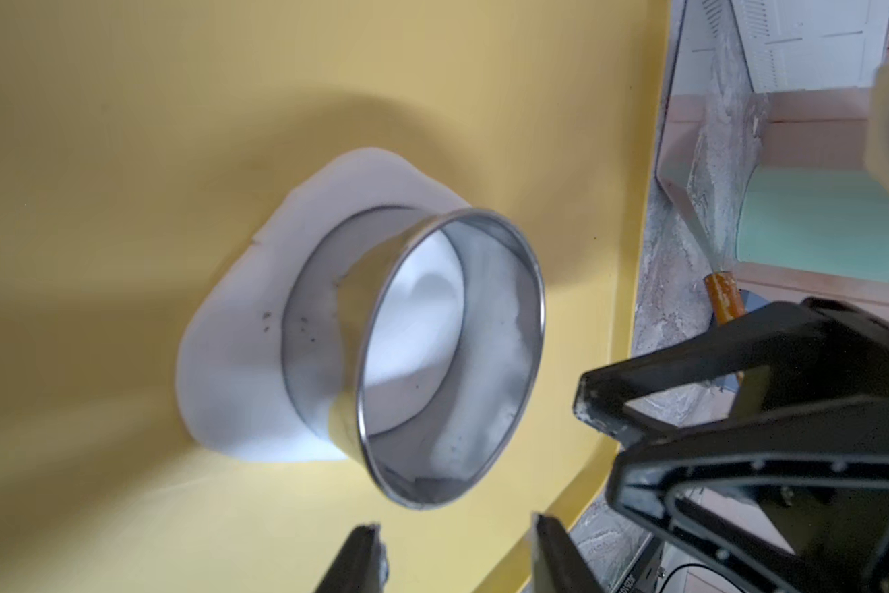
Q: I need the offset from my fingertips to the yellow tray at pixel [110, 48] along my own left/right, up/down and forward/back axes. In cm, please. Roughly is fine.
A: 6cm to the left, then 9cm up, then 2cm forward.
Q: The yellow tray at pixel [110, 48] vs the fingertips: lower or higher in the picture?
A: Higher.
